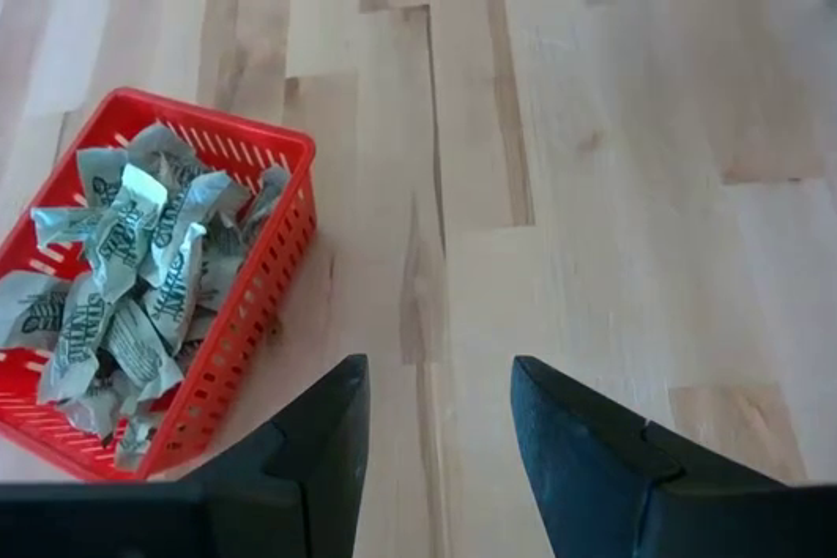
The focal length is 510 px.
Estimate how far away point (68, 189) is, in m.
0.23
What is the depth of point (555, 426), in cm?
8.2
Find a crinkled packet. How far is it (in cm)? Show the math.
Pixel: (21, 322)
Endpoints: (15, 348), (32, 271)
Span in pixels = sqrt((32 - 15)^2 + (348 - 271)^2) = 79 px
Real span ≈ 3.3 cm
Depth = focal length * real span / span in pixels = 510 * 3.3 / 79 = 21.3 cm
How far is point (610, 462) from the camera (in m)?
0.07
